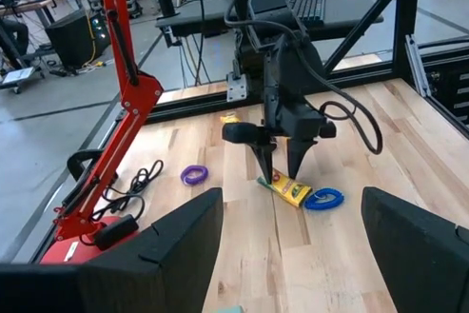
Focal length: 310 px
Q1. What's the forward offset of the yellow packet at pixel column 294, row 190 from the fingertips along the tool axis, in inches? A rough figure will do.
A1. approx. 13 inches

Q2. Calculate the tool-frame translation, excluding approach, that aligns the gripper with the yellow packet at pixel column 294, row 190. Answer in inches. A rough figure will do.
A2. right by 1 inch and down by 7 inches

